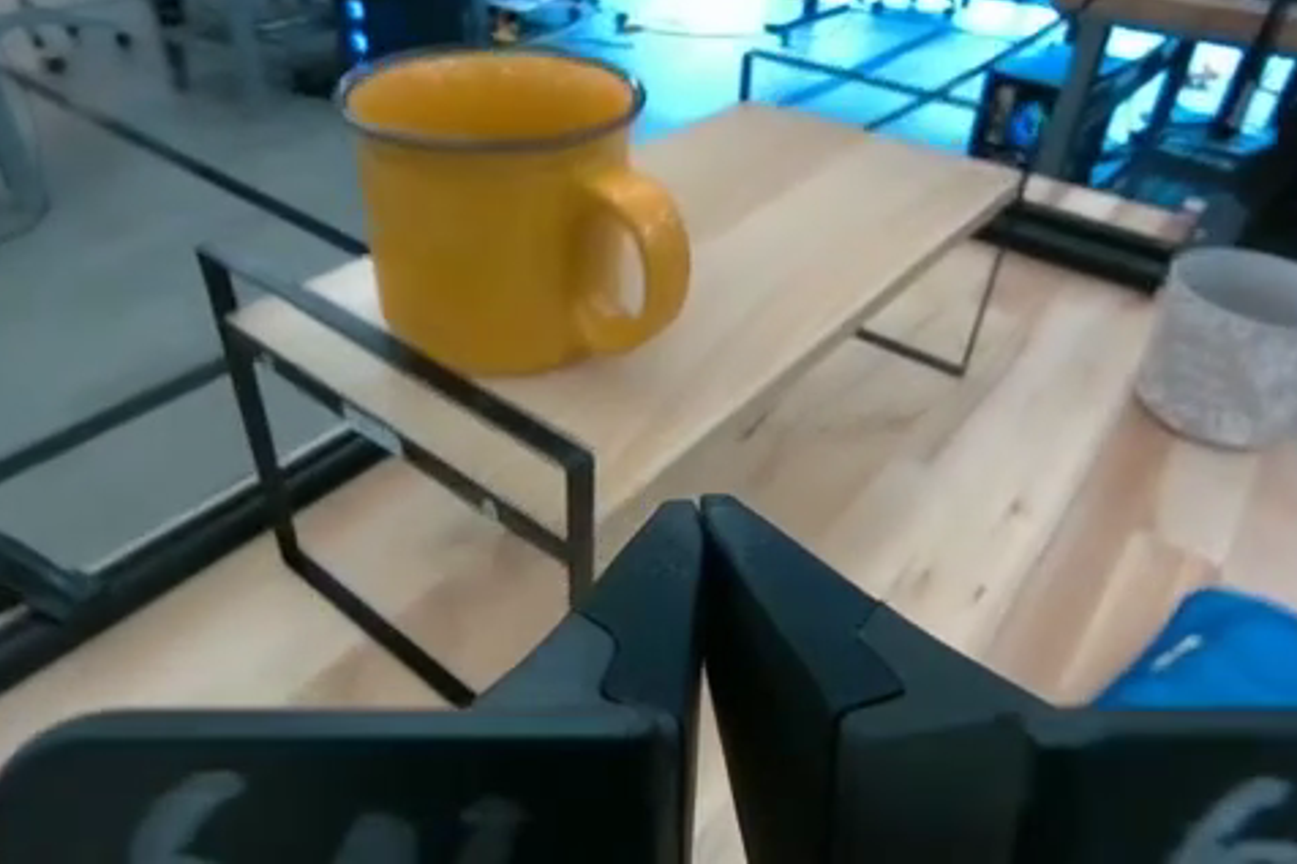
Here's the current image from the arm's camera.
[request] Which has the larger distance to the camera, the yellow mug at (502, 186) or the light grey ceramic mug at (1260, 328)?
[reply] The light grey ceramic mug
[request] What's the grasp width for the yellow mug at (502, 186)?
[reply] Around 10.4 centimetres
